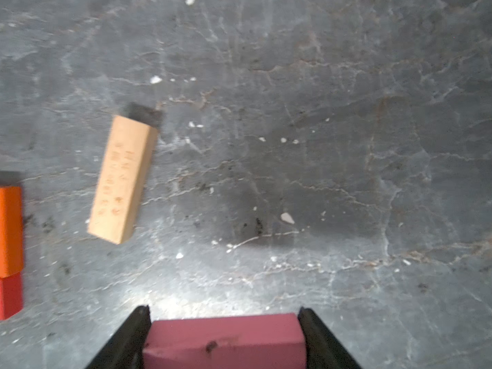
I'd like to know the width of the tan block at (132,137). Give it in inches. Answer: 1.1 inches
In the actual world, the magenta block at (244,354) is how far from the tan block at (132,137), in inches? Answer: 4.8 inches
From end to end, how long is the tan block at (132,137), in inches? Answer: 2.9 inches
